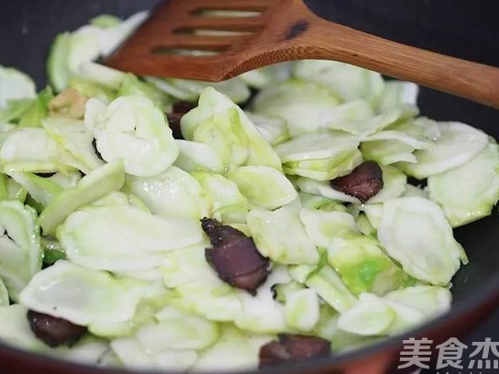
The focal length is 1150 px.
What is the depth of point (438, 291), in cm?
55.0
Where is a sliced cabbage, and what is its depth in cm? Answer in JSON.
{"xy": [86, 297], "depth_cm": 53.2}
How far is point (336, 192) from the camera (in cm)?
59.7
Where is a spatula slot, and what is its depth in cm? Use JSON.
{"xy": [190, 50], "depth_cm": 65.6}
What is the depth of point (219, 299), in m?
0.530
